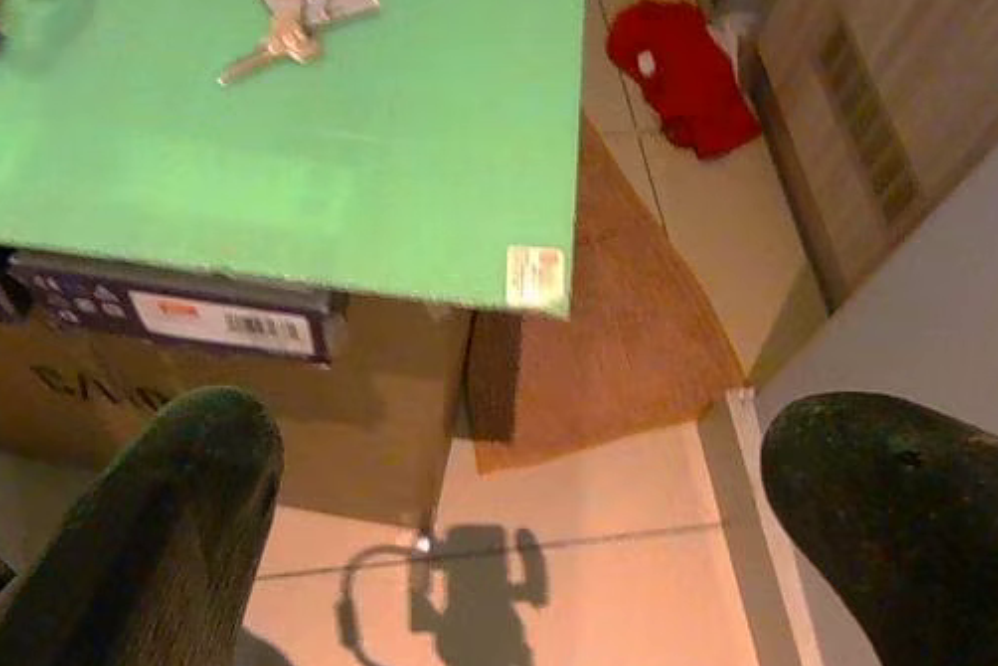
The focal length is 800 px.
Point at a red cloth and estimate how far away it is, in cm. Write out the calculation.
Location: (694, 92)
Opposite edges: (637, 4), (727, 152)
Size in the image = sqrt((727 - 637)**2 + (152 - 4)**2) = 173 px
Real size ~ 23.3 cm
Distance = focal length * real size / size in the image = 800 * 23.3 / 173 = 107.7 cm
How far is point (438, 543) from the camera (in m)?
0.809
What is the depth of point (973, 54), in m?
0.656
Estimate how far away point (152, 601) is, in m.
0.066
